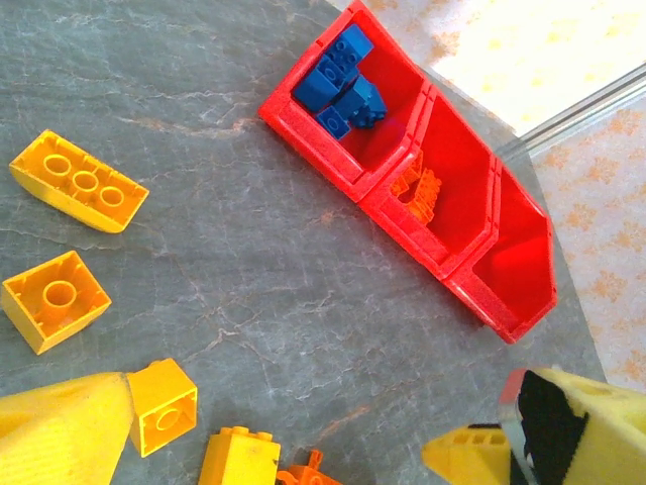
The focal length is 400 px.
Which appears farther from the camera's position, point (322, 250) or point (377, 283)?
point (377, 283)

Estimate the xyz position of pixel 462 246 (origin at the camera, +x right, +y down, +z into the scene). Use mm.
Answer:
(144, 3, 394)

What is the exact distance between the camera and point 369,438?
30.8 centimetres

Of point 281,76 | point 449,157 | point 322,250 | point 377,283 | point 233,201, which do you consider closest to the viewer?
point 233,201

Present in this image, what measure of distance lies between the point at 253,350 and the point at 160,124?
18.1 centimetres

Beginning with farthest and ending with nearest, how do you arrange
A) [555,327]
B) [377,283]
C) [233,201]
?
[555,327]
[377,283]
[233,201]

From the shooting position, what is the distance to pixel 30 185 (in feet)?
0.707

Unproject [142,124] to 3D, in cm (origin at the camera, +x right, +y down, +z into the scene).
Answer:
(-12.8, -8.7, 28.9)

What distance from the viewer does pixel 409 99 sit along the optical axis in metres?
0.433

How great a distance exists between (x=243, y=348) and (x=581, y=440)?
0.230m

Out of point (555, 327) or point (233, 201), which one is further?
point (555, 327)

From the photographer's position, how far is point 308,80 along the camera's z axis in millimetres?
381

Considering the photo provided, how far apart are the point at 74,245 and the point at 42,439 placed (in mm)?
187

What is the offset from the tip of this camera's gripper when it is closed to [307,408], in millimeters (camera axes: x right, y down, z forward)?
(-9, 84, 191)

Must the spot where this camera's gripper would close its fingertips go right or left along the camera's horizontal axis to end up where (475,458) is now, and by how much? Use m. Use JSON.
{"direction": "right", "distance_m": 0.097}

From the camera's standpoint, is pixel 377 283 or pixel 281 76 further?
pixel 281 76

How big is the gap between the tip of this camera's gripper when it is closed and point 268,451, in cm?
15.8

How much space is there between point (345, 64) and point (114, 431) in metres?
0.389

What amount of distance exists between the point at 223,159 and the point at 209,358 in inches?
6.22

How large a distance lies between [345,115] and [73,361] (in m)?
0.327

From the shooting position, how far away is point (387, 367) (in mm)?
347

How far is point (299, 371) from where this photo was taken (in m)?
0.292

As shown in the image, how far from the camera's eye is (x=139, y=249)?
0.835 ft

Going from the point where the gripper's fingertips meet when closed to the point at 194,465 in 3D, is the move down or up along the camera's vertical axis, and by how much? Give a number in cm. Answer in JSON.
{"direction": "down", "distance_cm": 9.3}

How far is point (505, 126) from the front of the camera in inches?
31.64

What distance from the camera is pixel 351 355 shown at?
0.328 metres

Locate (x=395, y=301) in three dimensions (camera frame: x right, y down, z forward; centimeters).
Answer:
(7.5, 5.7, 38.6)
